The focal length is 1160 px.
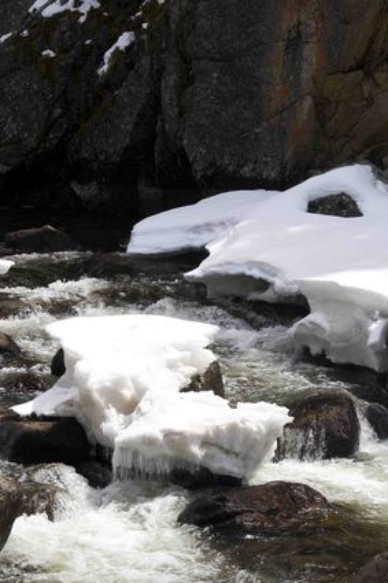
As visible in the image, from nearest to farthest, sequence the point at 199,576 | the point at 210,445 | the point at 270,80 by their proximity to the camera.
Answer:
the point at 199,576
the point at 210,445
the point at 270,80

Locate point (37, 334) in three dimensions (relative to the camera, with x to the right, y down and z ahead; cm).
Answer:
(-215, 58, 1604)

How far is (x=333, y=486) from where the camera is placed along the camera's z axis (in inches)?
425

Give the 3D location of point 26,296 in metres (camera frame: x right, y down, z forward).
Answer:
(-2.57, 0.08, 17.91)

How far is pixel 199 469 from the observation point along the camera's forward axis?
1040cm

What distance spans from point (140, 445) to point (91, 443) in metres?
0.96

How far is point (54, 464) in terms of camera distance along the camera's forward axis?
35.8ft

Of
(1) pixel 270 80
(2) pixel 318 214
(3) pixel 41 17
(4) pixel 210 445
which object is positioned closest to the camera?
(4) pixel 210 445

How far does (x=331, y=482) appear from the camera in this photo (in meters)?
10.9

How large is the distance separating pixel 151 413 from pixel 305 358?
4.57 m

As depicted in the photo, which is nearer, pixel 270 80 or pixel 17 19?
pixel 270 80

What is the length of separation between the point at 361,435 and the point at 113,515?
3.31 m

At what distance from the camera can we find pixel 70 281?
63.6 feet

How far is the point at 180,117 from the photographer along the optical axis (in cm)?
2558

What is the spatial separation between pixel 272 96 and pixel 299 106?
65 centimetres

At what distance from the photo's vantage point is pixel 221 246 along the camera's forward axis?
706 inches

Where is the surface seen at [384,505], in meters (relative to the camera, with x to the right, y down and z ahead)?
(1.67, 1.87, 10.28)

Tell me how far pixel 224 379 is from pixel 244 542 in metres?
4.67

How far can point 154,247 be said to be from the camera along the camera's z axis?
20.6 metres

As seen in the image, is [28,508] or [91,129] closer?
[28,508]

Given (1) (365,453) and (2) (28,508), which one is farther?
(1) (365,453)

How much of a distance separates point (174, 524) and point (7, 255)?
12910mm

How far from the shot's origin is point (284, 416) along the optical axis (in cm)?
1061
